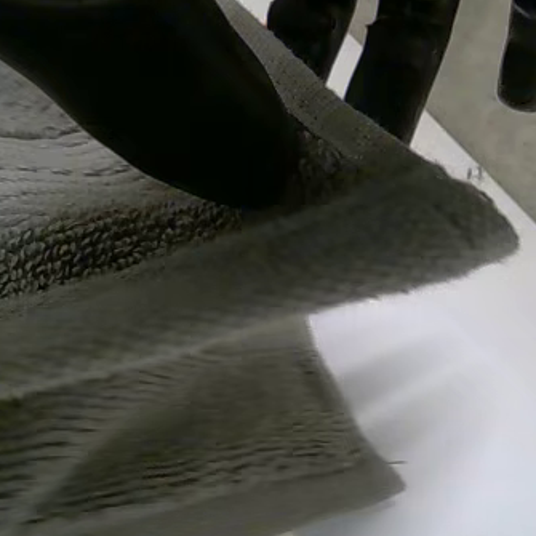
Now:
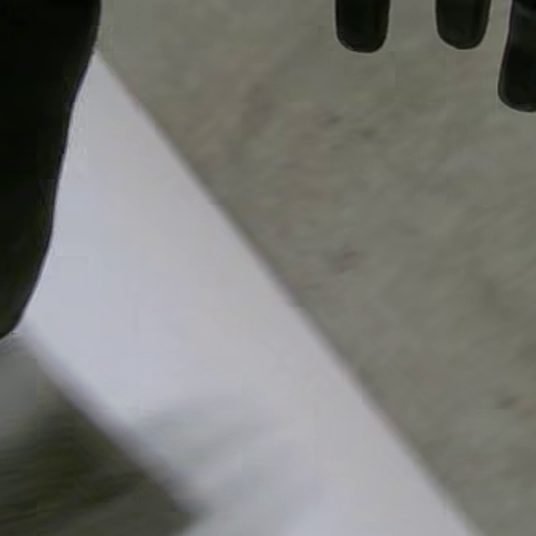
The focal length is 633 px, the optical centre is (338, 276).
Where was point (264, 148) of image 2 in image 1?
[481, 51]
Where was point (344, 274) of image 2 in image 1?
out of view
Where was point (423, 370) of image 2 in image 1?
out of view
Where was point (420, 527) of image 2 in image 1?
out of view
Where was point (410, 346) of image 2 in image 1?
out of view
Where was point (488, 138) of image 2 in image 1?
out of view
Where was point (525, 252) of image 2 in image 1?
out of view
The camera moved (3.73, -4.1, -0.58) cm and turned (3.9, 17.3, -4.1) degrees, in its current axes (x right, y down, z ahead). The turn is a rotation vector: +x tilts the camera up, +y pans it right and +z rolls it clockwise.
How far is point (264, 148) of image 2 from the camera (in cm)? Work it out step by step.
In image 1: (481, 51)
Lens distortion: small
Corrected for the turn = (481, 51) rotated by (-3.9, -17.3, 4.1) degrees = (300, 107)
Shift in y = 107 - 148 = -41 px
Pixels from centre = 107 - 276 = -169 px
Depth = (focal length * move down - pixels from centre * move ahead) / shift = (633 * (-4.1) - (-169) * (-0.58)) / (-41) = (-2595.3 - 98.02) / (-41) = -2693.32 / (-41) = 65.7 cm
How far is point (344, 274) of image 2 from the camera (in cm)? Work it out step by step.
In image 1: out of view, so can't triangulate
Estimated depth ~ 62.3 cm
